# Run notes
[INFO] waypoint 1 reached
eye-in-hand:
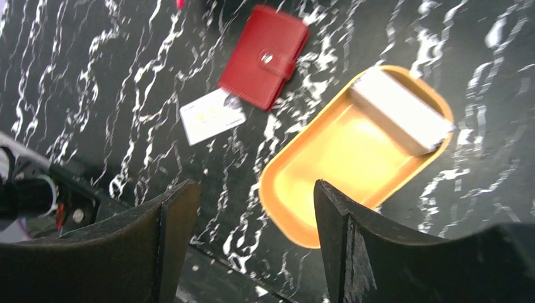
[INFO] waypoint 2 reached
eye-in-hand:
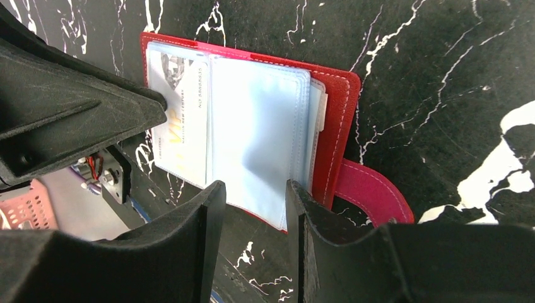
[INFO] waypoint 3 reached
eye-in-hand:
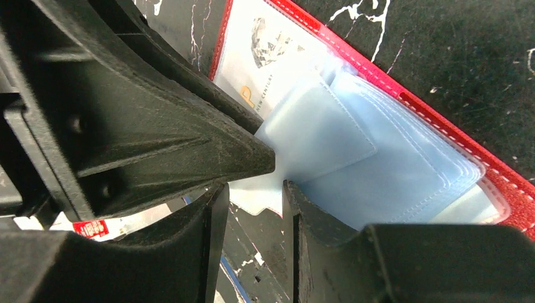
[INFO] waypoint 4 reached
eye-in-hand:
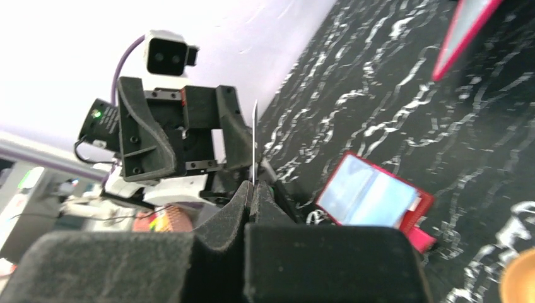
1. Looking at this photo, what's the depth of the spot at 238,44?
68.9 cm
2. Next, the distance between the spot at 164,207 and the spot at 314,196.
58.7 cm
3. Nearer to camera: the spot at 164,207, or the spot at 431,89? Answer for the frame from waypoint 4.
the spot at 431,89
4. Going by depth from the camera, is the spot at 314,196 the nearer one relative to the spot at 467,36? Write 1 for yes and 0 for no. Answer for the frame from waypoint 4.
0
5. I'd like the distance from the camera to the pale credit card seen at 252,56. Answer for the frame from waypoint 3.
14.3 cm
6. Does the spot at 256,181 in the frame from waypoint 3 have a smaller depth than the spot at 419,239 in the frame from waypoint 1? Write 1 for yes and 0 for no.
0
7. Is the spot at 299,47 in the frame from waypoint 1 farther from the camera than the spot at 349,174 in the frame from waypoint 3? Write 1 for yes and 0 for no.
1
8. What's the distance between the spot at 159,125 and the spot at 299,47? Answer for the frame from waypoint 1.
21.8 cm
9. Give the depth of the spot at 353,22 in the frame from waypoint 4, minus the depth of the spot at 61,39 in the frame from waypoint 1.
12.2 cm
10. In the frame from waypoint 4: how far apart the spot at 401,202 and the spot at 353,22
41.2 cm
